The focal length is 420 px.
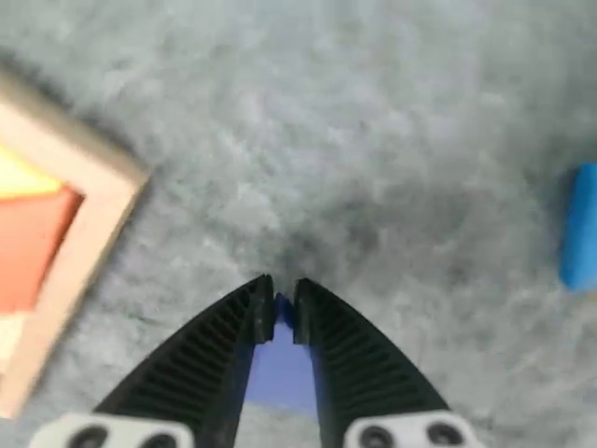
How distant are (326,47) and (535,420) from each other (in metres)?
0.149

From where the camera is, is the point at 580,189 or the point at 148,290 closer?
the point at 580,189

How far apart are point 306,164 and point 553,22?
2.44 inches

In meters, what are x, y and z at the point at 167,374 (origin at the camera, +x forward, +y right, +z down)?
(0.088, -0.029, 0.031)

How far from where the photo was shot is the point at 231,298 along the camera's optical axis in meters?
0.113

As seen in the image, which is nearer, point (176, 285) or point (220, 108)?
point (220, 108)

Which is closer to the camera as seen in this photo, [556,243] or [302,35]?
[302,35]

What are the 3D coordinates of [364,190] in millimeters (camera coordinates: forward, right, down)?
(111, 15, -9)

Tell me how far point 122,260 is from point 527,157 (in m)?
0.116

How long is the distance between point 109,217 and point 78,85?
0.033m

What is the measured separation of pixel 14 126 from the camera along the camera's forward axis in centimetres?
9.8

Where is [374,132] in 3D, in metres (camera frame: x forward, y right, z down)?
(0.103, 0.016, -0.023)

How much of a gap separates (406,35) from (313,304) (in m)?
0.069

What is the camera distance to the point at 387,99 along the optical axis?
0.099m

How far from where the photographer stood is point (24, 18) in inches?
3.72

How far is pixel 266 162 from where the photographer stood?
109 mm

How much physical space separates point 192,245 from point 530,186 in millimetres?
93

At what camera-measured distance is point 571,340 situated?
133 mm

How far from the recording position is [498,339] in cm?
13.5

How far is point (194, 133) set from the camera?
4.16 inches

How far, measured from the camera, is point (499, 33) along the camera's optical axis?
0.297 feet
